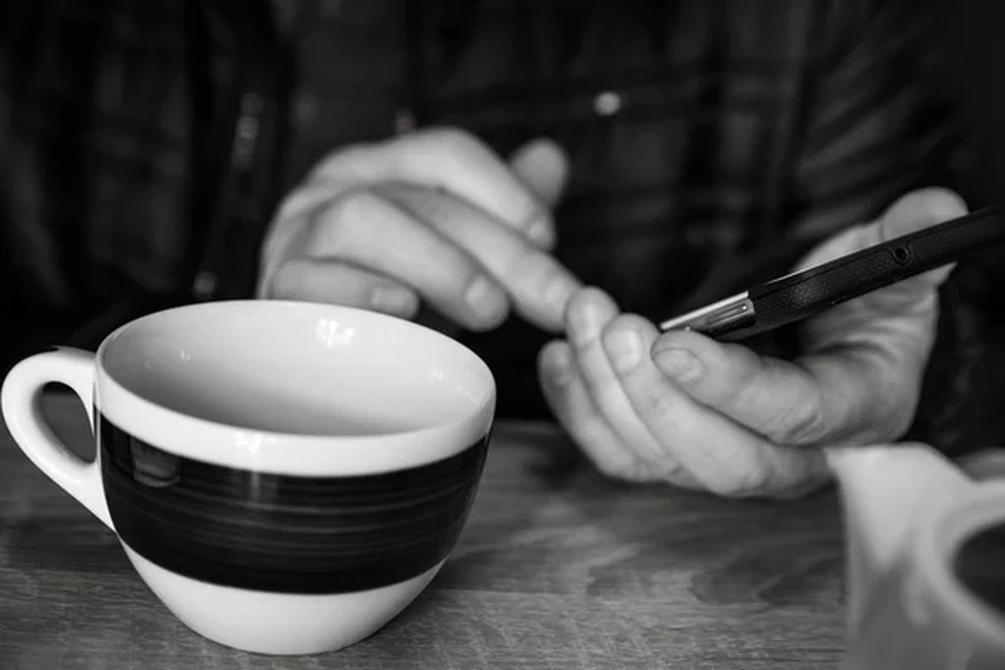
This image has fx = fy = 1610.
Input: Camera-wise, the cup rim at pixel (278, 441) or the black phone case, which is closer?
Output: That would be the cup rim.
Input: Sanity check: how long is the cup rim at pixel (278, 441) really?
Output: About 10.4 cm.
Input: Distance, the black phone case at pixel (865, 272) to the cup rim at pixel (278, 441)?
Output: Looks like 20.5 cm.
